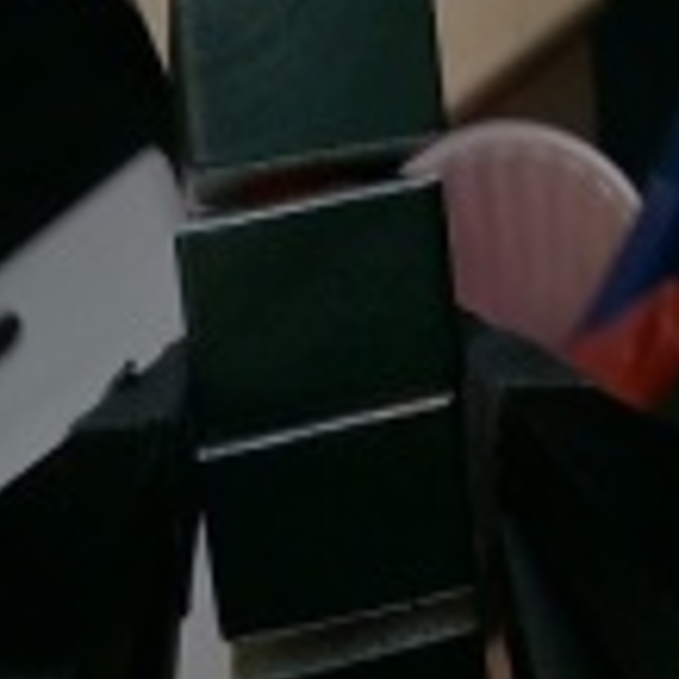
What is the distance between the sushi roll at 302,158 and point 96,34, measured point to point? Use centimetres. Round it. Answer: Roughly 46 cm.
